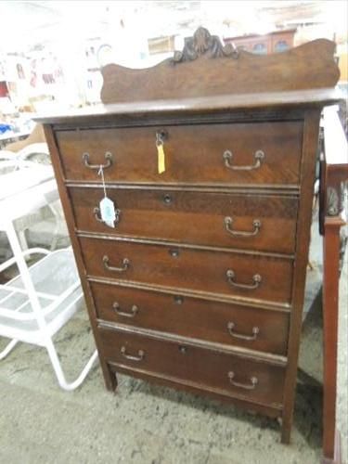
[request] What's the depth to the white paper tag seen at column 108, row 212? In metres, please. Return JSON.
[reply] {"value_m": 1.43}
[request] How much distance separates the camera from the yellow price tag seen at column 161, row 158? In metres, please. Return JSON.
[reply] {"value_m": 1.28}
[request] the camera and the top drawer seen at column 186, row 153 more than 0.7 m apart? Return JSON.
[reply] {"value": true}
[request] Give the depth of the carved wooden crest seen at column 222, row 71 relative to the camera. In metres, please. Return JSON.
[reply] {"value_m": 1.47}
